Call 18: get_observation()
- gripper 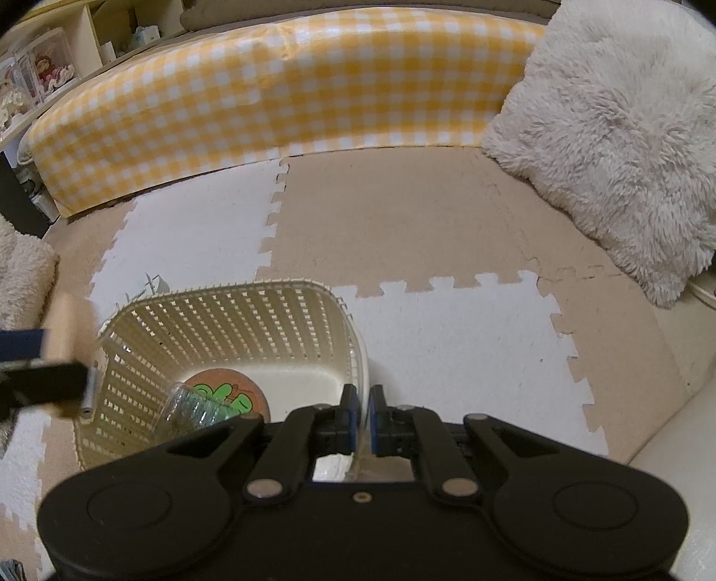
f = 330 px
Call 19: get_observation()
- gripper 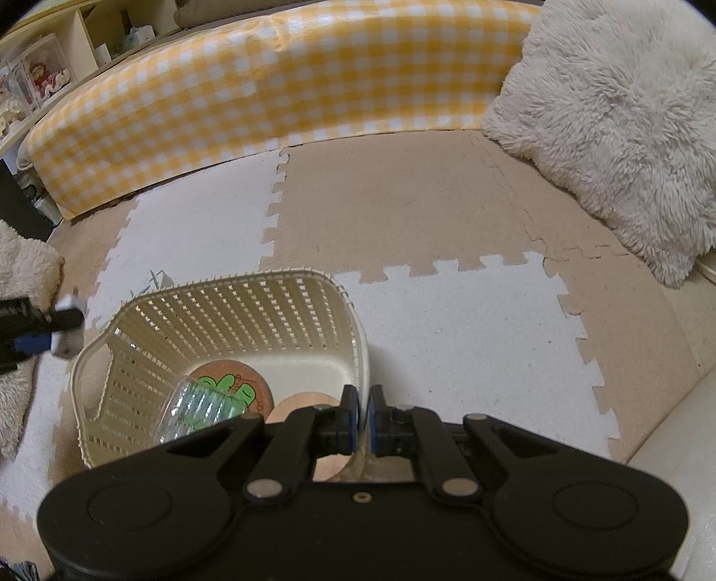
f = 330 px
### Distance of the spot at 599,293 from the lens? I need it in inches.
10.6 inches.

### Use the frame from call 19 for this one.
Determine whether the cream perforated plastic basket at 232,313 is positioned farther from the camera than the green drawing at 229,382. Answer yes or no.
No.

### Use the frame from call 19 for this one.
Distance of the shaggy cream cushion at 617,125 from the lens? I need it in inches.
9.1 inches.

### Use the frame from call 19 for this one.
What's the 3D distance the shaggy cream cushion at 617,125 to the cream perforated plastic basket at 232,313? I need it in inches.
15.9 inches.

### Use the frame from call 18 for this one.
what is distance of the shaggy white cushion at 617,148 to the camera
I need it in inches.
9.7 inches.

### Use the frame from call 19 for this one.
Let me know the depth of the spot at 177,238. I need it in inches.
15.1 inches.

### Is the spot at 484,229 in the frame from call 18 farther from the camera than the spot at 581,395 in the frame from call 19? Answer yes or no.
Yes.

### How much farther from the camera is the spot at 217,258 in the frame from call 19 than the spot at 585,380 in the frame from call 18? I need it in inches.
4.3 inches.

